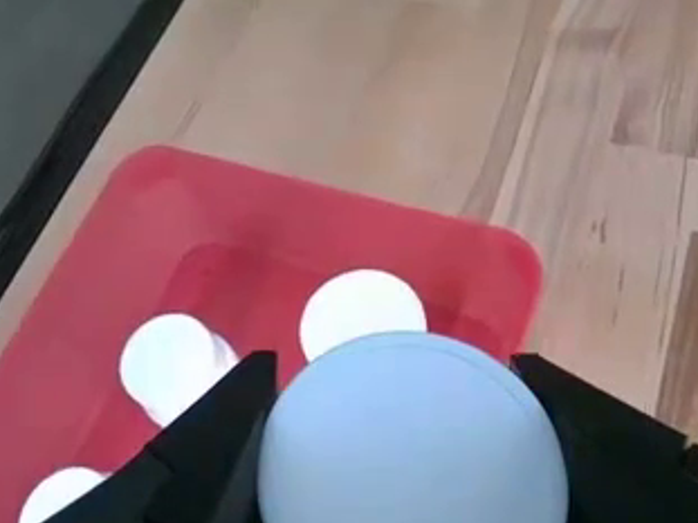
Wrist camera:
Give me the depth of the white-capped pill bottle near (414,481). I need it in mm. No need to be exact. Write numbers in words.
Seventy-eight millimetres
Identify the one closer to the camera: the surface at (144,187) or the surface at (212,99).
The surface at (144,187)
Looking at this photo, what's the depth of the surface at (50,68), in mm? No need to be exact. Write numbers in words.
One thousand six hundred fifty-one millimetres
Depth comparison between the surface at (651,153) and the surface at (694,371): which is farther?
The surface at (651,153)
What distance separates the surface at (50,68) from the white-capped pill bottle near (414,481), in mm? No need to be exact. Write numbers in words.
One thousand seven hundred eighty-two millimetres
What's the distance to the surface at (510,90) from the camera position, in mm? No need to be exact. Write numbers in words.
Three hundred eighty-five millimetres
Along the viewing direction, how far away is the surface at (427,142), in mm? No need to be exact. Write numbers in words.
Three hundred seventy-seven millimetres
